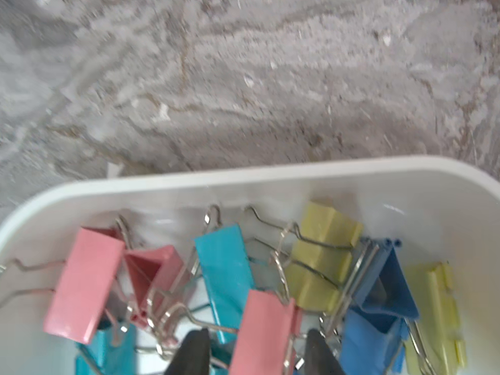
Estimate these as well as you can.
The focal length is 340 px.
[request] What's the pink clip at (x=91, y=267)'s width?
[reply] roughly 27 mm
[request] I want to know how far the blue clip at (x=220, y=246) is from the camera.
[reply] roughly 178 mm
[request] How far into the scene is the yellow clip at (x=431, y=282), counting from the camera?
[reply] roughly 184 mm
